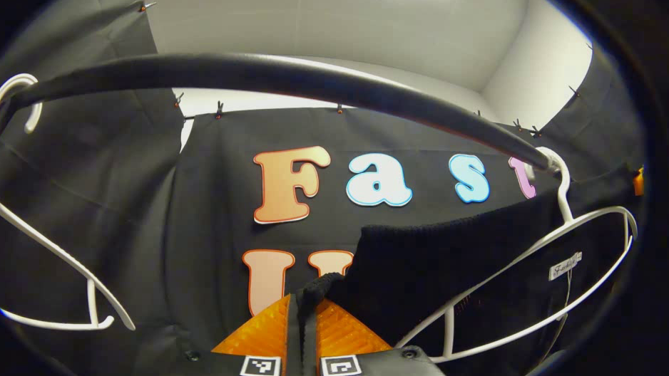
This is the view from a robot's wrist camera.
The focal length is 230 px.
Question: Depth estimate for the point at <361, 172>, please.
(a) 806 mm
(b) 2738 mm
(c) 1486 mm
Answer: a

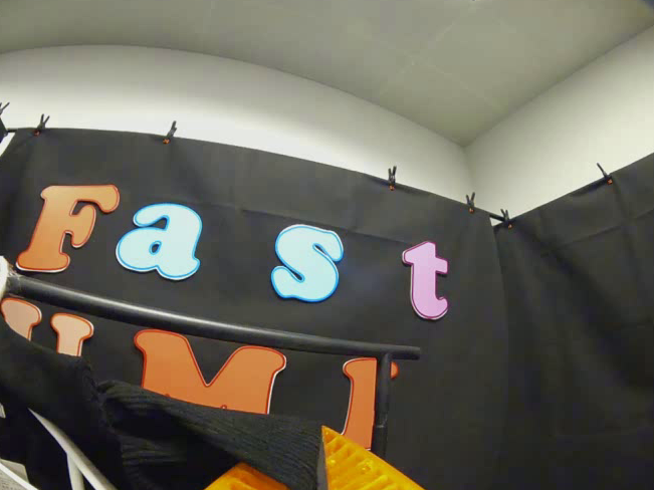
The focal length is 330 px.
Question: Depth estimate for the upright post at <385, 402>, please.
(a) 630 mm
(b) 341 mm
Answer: b

